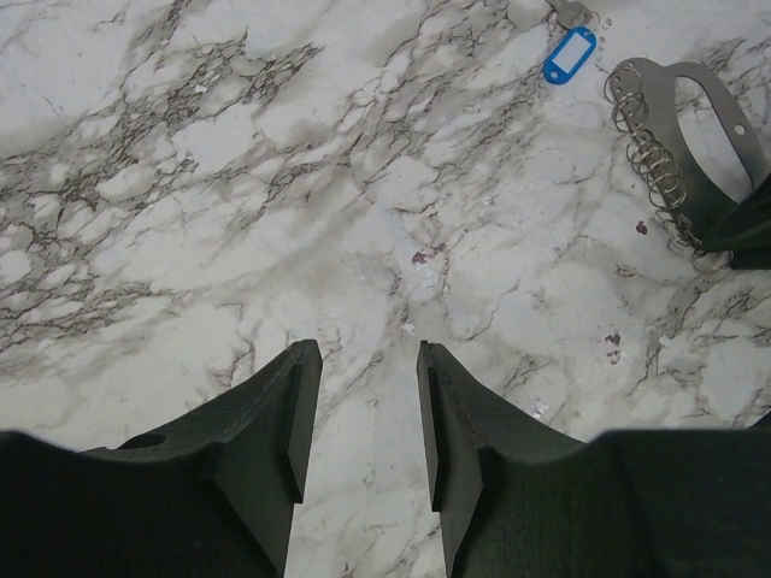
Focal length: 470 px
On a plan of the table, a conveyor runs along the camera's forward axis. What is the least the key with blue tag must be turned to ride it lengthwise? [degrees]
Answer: 39 degrees
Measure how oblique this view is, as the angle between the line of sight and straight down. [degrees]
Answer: 11 degrees
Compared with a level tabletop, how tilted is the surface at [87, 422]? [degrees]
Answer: 0 degrees
